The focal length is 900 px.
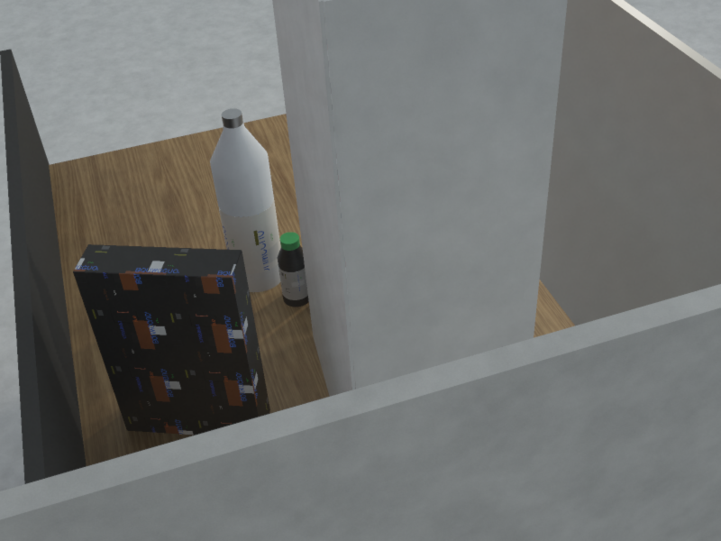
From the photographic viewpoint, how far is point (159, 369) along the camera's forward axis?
3.850ft

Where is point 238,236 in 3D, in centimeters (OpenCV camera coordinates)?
(-19.2, -5.3, 140.8)

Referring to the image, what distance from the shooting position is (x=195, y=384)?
118.5 centimetres

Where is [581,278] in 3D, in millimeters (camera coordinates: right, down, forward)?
(518, 18, 2100)

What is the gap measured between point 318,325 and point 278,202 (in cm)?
47.5

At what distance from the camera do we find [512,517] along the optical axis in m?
0.672

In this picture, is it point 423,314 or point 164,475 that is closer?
point 164,475

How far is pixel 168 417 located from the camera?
4.059ft

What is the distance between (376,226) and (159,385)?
1.619 feet

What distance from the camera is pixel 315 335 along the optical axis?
133.6cm

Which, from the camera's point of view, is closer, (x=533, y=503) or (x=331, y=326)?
(x=533, y=503)

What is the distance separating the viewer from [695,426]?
0.678 m

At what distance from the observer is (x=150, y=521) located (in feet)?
1.771

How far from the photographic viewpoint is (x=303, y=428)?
536 mm

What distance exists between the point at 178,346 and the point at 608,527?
60.7 centimetres

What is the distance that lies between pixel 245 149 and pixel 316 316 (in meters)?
0.276

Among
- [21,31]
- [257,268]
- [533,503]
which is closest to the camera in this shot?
[533,503]

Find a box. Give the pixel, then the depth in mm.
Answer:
[175,335], 1128 mm
